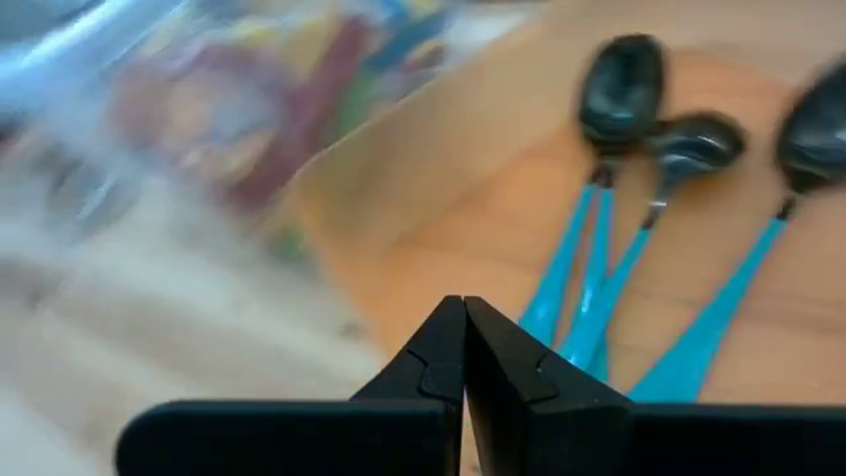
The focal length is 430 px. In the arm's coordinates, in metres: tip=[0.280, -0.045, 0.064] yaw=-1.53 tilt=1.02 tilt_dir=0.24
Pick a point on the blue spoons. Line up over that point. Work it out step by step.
Blue spoons: pixel (617, 284)
Going straight down, the gripper lands at: (513, 401)
Offset right in the picture ≈ 0.050 m
Offset up in the picture ≈ 0.044 m
Picture right, in the arm's axes = (cos(yaw), sin(yaw)) = (cos(-1.53), sin(-1.53)) = (0.041, -0.999)
Picture up, in the arm's axes = (-sin(yaw), cos(yaw)) = (0.999, 0.041)
Move = offset right · picture right + offset up · picture up = 0.050 · (0.041, -0.999) + 0.044 · (0.999, 0.041) = (0.046, -0.048) m
Goal = tip + move = (0.280, -0.045) + (0.046, -0.048) = (0.326, -0.093) m
Length of the move = √(0.046² + (-0.048)²) = 0.066 m
Lined up already (within 0.02 m)? 0.066 ≥ 0.02, so no
